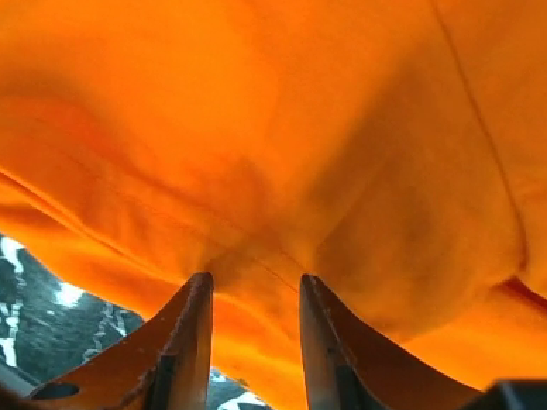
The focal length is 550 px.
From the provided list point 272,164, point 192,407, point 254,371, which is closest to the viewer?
point 192,407

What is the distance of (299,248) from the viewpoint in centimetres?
14.8

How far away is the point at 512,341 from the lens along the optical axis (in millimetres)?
147

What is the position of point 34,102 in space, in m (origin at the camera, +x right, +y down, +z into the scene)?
(-0.063, -0.027, 0.145)

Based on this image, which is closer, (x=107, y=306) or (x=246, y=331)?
(x=246, y=331)

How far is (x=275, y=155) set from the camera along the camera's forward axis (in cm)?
13.9

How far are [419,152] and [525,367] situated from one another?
7.2cm

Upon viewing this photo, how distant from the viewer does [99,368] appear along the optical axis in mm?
84

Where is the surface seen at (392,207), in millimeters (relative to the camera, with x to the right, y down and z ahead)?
(29, 1, 134)

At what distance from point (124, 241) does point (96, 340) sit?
0.09 m

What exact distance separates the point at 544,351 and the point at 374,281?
0.05 meters

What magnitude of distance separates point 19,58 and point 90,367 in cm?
9.2

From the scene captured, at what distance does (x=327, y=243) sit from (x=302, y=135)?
0.097 feet

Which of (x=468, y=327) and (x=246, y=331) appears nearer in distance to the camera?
(x=468, y=327)

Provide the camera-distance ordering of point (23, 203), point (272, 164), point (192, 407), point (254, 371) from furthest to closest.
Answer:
point (254, 371)
point (23, 203)
point (272, 164)
point (192, 407)

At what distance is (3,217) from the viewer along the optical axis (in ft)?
0.56

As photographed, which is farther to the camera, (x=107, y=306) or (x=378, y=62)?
(x=107, y=306)

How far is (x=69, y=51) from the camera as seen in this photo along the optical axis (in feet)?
0.45

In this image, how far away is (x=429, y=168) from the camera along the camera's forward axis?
0.13m

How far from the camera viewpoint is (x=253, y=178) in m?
0.14

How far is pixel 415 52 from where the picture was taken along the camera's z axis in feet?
0.38

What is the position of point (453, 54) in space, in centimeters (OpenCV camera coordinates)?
(3.7, -3.1, 11.6)

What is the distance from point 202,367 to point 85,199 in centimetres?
5.6
